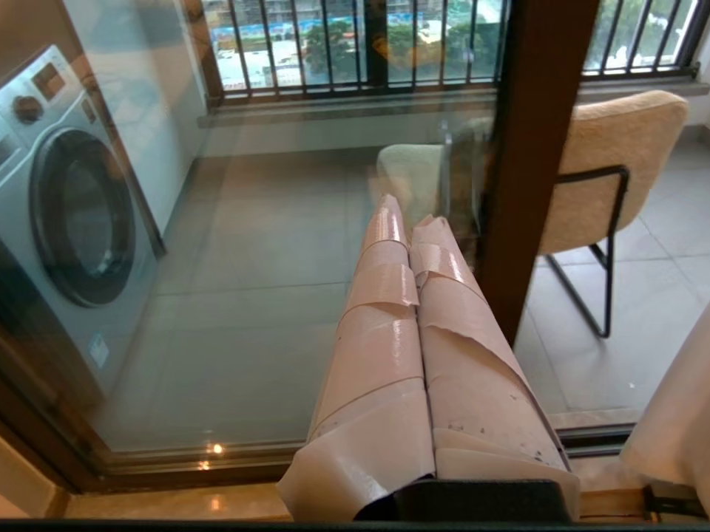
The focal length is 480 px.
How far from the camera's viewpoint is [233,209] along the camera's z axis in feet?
2.31

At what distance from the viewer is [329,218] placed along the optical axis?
0.70 m

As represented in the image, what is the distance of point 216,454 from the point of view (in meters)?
1.14

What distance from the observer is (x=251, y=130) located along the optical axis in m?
0.61

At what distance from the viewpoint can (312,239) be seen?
0.73m

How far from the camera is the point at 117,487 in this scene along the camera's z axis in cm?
112.7

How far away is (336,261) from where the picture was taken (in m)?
0.76
